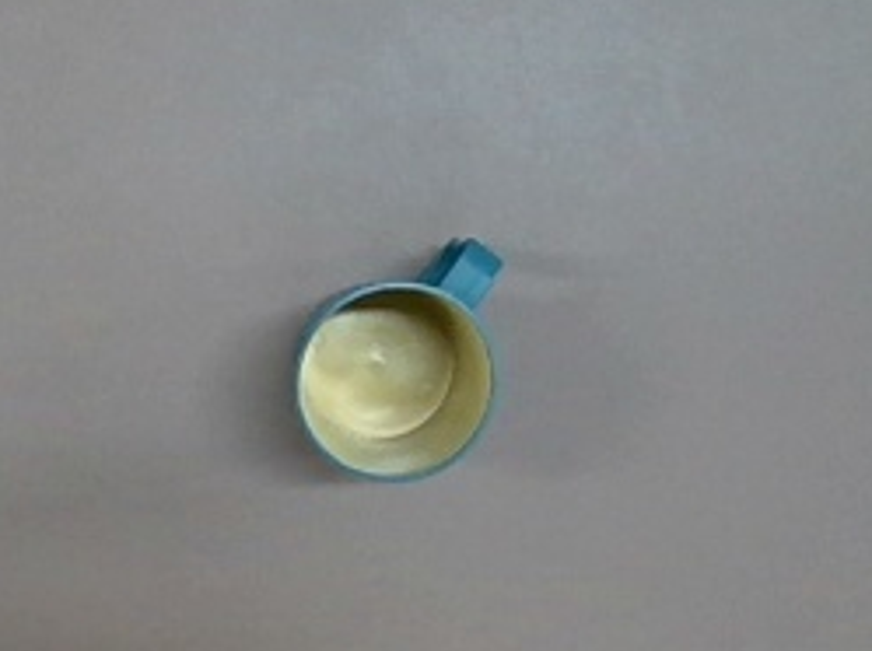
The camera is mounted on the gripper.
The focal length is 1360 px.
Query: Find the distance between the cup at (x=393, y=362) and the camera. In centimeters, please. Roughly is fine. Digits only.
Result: 64
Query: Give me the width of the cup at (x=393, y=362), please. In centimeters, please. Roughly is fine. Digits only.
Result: 9
